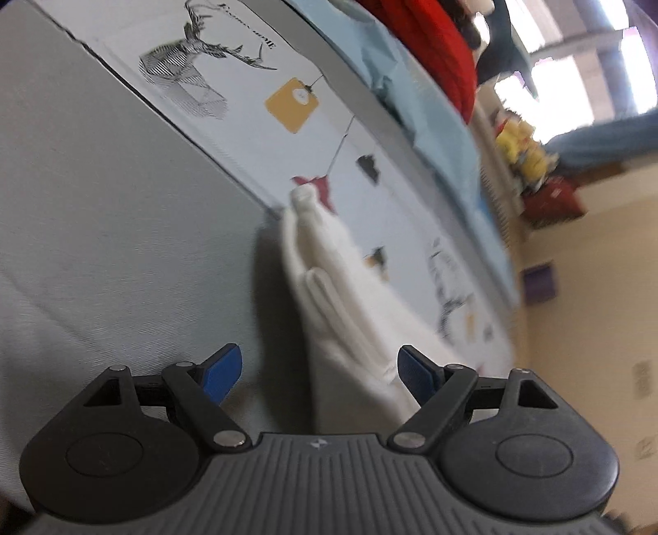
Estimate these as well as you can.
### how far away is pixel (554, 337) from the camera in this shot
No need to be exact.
126 cm

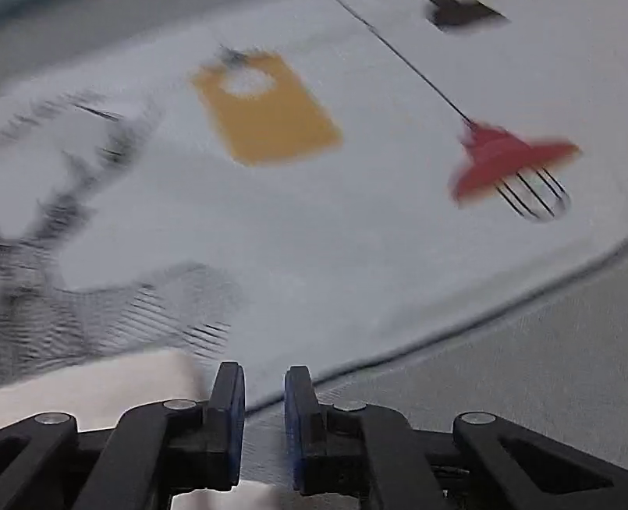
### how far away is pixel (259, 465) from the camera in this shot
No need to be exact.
19 cm

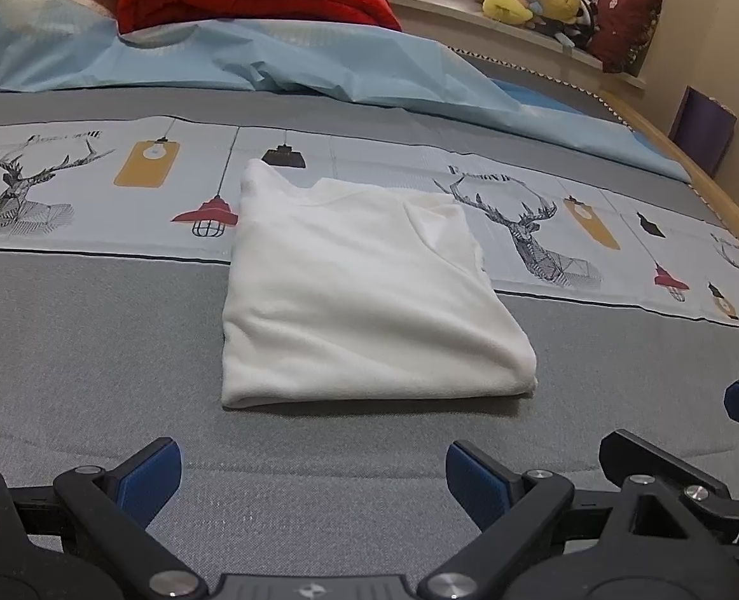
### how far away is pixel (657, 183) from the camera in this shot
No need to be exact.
92 cm

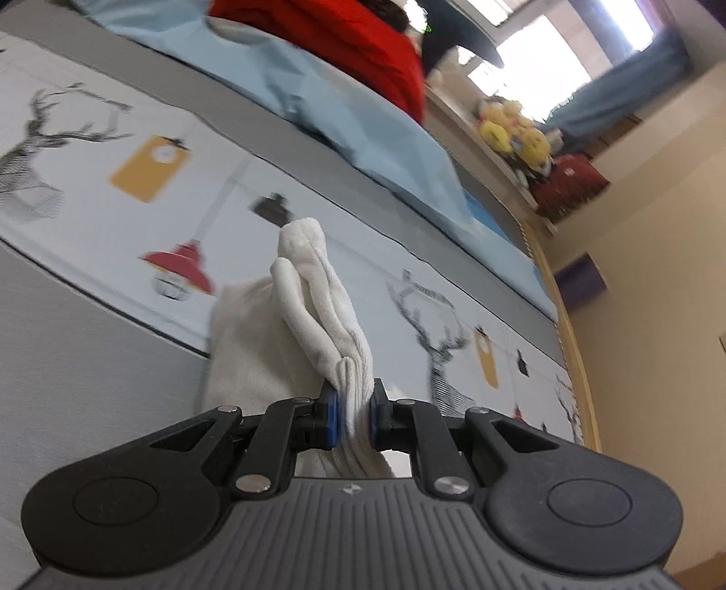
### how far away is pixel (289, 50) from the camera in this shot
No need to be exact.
53 cm

